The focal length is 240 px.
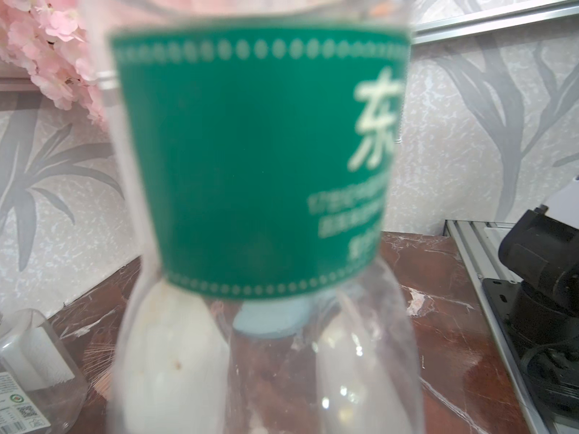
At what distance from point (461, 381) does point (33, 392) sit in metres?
0.473

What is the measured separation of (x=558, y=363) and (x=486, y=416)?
111 mm

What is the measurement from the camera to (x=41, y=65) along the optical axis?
0.305m

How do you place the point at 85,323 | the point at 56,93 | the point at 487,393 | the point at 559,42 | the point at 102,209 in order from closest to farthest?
the point at 487,393 → the point at 56,93 → the point at 85,323 → the point at 559,42 → the point at 102,209

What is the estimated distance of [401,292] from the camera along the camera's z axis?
42.5 cm

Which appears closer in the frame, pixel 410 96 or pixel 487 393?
pixel 487 393

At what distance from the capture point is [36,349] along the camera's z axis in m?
0.240

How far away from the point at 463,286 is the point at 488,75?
377 mm

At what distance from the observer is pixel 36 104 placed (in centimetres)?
42.6

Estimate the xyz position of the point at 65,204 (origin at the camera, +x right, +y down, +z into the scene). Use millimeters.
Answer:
(-478, -26, 479)

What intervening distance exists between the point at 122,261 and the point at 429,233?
0.796 metres

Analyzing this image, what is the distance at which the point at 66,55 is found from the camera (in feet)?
0.892

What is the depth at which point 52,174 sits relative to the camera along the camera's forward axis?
0.455 meters

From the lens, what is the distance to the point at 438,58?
50.2 centimetres

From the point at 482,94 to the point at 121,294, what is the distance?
817mm

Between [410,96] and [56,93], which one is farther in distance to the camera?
[410,96]

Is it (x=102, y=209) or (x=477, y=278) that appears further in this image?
(x=102, y=209)

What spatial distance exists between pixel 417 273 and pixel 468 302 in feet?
0.273

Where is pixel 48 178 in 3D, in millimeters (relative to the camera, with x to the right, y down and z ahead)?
(-487, -72, 451)

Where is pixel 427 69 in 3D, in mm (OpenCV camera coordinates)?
(277, -279, 515)

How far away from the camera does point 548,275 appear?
0.268m

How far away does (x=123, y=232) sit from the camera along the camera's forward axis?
0.602m

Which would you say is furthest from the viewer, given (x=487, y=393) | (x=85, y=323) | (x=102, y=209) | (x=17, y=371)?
(x=102, y=209)
